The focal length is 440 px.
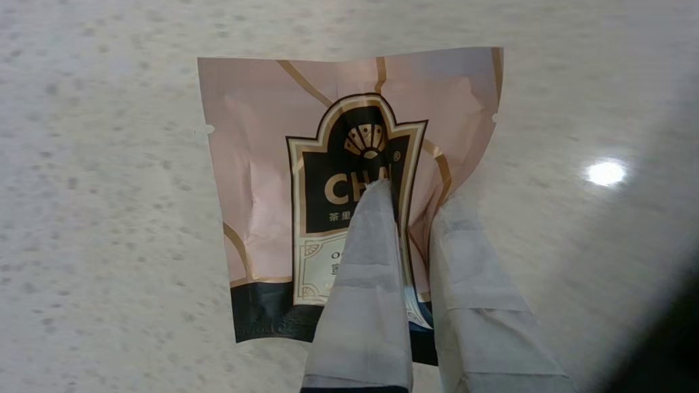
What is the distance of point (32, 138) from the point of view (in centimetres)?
16.0

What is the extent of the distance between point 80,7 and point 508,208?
0.163 meters

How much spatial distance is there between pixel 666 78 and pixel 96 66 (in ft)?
0.653

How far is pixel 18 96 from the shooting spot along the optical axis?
159mm

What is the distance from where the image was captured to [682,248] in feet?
0.507

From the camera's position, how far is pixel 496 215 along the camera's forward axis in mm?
156

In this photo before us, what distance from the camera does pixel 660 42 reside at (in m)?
0.152

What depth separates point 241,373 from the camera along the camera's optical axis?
0.162 metres

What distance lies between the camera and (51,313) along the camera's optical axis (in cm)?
16.4

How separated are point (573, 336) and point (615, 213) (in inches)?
1.90

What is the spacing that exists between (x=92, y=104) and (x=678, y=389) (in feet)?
0.775

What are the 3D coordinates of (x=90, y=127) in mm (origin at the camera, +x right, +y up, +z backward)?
(-90, 24, -158)

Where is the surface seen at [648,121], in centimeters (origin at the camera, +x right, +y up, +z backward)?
(10.7, 2.7, -15.3)

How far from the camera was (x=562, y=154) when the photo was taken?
0.507ft

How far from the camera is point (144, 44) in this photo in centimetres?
15.6

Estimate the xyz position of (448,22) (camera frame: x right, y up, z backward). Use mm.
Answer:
(34, 60, -153)

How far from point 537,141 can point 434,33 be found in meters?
0.052

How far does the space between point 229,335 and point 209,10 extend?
0.114 meters
